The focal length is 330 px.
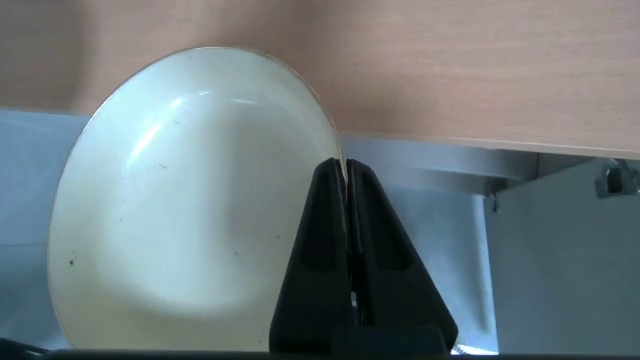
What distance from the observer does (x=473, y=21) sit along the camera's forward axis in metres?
0.221

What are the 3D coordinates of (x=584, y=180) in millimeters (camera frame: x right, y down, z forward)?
(286, 2, 349)

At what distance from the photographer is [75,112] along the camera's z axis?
293 millimetres

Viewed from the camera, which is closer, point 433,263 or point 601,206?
point 601,206

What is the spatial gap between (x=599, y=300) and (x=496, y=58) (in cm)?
26.7

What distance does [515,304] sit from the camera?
1.883ft

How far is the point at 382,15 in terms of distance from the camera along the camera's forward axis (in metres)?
0.238

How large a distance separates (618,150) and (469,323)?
2.793 feet

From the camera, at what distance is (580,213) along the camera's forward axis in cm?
35.1

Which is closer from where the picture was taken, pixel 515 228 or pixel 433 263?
pixel 515 228

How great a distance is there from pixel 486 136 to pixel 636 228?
17.6cm

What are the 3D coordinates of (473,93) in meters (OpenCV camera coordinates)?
(0.101, -0.055, 0.212)

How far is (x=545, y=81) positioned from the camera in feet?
0.665

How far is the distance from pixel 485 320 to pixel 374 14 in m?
0.914

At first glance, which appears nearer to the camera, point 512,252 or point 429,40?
point 429,40

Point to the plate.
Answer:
[190, 200]

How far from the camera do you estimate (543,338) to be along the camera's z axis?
17.68 inches

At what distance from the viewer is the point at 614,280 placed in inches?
11.39
